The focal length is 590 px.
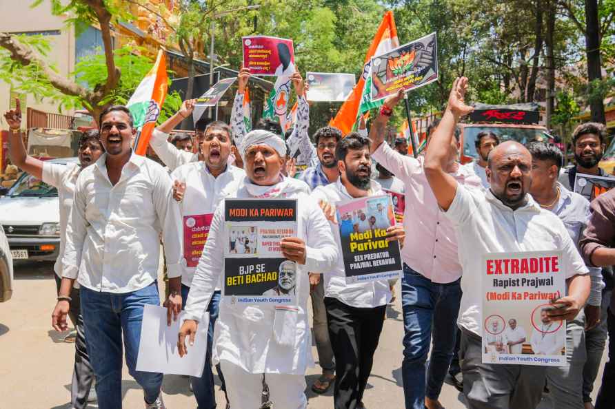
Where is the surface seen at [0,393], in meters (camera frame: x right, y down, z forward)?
(-2.62, 1.61, 5.05)

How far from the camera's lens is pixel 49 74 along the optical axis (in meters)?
13.8

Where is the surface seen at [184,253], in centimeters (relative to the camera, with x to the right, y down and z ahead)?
(-94, 37, 451)

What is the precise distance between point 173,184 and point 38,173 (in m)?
1.02

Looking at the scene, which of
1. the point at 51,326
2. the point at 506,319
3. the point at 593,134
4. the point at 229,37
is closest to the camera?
the point at 506,319

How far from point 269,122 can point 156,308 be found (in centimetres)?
382

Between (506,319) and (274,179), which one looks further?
(274,179)

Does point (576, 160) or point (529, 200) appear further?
point (576, 160)

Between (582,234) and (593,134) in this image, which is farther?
(593,134)

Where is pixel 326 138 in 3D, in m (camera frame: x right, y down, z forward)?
(0.19, -0.67, 6.04)

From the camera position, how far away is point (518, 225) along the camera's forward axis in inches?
128

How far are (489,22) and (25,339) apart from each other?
68.9 ft

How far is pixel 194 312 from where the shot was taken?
3.40m

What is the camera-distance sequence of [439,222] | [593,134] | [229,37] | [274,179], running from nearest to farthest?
[274,179]
[439,222]
[593,134]
[229,37]

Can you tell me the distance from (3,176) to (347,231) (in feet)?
47.4

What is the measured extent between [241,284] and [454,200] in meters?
1.27

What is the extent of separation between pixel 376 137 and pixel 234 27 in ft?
87.0

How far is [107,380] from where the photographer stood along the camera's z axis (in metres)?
3.82

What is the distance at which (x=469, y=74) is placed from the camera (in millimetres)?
28484

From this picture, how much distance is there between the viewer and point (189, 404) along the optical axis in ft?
16.1

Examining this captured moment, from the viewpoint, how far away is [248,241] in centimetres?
332

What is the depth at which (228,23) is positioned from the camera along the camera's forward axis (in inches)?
1148

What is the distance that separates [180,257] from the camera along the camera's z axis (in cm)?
396
